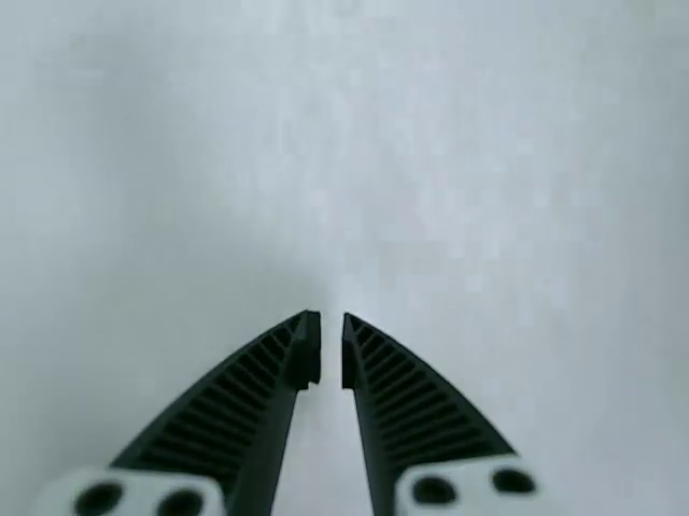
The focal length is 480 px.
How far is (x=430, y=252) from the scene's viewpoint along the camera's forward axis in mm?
150

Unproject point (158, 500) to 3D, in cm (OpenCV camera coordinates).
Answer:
(-2.6, 3.4, 6.9)

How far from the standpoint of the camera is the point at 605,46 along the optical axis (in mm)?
144

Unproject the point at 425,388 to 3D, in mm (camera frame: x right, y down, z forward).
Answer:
(17, 27, 99)

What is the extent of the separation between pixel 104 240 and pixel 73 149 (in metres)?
0.036

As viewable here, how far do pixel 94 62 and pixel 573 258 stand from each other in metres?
0.176

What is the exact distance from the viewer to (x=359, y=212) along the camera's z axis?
15.5cm

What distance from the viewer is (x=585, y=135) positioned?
143 mm

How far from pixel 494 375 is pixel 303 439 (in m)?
0.063

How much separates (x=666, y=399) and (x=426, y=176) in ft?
0.303

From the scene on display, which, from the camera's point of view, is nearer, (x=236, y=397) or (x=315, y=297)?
(x=236, y=397)

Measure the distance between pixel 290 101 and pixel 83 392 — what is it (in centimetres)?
12.3

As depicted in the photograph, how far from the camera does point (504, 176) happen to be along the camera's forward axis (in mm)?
147

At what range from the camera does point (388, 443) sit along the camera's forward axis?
0.086m

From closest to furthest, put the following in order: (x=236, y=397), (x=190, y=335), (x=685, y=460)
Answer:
1. (x=236, y=397)
2. (x=685, y=460)
3. (x=190, y=335)

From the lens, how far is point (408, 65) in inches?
6.09

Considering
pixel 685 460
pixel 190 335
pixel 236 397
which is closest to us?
pixel 236 397

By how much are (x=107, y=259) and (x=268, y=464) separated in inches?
4.31

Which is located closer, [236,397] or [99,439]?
[236,397]

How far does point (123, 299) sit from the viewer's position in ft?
0.555

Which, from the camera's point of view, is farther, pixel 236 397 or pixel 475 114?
pixel 475 114

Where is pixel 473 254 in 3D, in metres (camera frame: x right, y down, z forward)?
(0.039, -0.001, 0.147)

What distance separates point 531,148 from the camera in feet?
0.479
